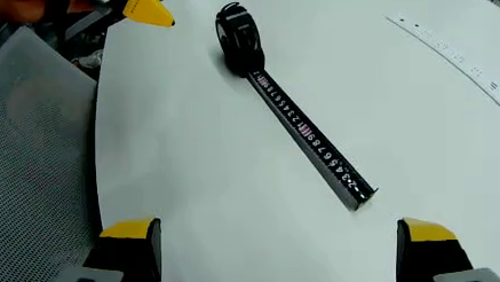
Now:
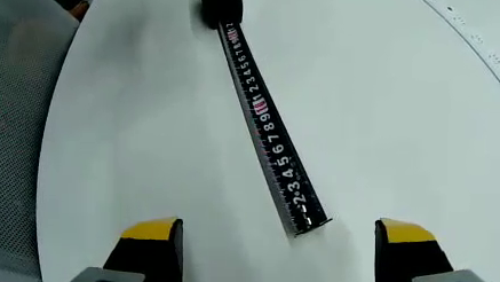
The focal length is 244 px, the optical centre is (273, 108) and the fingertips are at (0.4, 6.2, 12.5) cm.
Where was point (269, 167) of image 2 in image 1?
[326, 169]
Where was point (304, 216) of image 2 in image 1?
[358, 193]
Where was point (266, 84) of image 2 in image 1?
[303, 113]
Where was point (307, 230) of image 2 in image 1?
[363, 202]
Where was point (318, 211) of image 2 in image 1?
[366, 187]
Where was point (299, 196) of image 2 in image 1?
[351, 182]
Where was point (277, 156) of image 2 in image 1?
[328, 160]
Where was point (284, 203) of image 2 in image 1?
[343, 188]
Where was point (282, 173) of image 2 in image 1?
[335, 170]
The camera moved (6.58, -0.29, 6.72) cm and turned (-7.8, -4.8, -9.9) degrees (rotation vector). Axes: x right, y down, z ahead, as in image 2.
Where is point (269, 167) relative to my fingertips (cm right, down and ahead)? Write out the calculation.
Same point in image 1: (326, 169)
Lens distortion: small
Corrected for the turn = (326, 169) rotated by (7.8, 4.8, 9.9) degrees = (338, 145)
Shift in x = 338 - 269 = 69 px
Pixels from centre = 338 - 273 = 65 px
Depth = (focal length × move right - pixels from centre × move ahead) / shift = (244 × 6.58 - 65 × 6.72) / 69 = (1605.52 - 436.8) / 69 = 1168.72 / 69 = 16.9 cm
Right of the camera ≈ -0.3 cm
Down from the camera ≈ 4.3 cm
From the fingertips = (right, down, depth) - fingertips = (-0.3, 4.3, 16.9) - (0.4, 6.2, 12.5) = (-0.7, -1.9, 4.4) cm
Would the fingertips close on that exact spot? no
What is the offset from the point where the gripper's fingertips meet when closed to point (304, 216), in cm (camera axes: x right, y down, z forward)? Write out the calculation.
Same point in image 1: (358, 193)
Lens distortion: too large to triangulate
Depth ≈ 14.5 cm
Right of the camera ≈ 2.0 cm
Down from the camera ≈ 6.9 cm
From the fingertips = (right, down, depth) - fingertips = (2.0, 6.9, 14.5) - (0.4, 6.2, 12.5) = (1.6, 0.7, 2.0) cm
Would the fingertips close on that exact spot? no
